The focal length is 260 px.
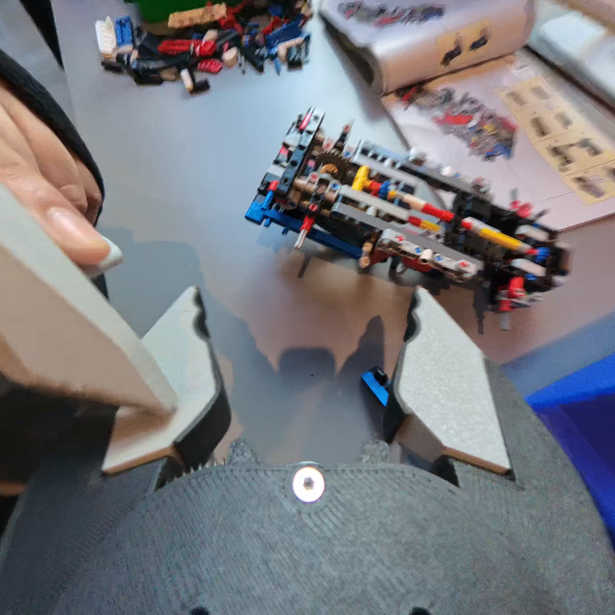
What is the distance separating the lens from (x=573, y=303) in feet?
0.734

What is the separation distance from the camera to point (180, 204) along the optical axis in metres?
0.291

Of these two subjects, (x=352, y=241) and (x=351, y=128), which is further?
(x=351, y=128)

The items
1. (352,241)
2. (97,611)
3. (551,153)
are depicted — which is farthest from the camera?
(551,153)

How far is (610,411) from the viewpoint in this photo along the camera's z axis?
0.628 feet

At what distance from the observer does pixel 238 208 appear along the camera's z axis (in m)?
0.284

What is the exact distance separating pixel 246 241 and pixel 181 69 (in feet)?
1.028

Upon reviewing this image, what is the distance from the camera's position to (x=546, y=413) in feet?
0.497

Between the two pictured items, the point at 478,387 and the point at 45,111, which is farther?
the point at 45,111

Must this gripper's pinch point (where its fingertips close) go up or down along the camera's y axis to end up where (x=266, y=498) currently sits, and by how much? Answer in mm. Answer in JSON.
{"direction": "down", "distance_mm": 49}

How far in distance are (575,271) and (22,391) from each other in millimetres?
361

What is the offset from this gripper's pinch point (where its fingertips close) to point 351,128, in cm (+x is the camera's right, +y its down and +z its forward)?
(5.4, -20.3, 16.1)

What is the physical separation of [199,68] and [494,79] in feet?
1.298

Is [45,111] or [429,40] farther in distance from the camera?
[429,40]

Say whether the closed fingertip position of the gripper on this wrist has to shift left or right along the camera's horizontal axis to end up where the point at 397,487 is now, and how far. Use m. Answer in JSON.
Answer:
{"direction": "right", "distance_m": 0.018}

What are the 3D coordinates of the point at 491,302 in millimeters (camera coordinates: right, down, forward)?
(151, -4, 211)

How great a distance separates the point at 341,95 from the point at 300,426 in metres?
0.395

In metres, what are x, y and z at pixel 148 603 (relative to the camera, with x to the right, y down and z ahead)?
(-0.023, 0.042, 0.037)

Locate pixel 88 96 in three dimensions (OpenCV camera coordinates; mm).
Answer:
(-313, -302, 369)

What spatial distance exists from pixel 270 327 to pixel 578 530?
8.11 inches

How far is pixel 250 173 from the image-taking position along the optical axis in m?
0.300

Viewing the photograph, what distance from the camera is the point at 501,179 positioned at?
27.1 cm

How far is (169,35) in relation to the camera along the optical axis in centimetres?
40.1

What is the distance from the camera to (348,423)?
0.203m

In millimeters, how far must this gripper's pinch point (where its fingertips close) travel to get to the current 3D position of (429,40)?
357

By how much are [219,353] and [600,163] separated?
428mm

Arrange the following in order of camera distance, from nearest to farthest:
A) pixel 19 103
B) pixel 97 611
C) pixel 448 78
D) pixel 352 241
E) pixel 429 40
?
pixel 97 611 → pixel 19 103 → pixel 352 241 → pixel 429 40 → pixel 448 78
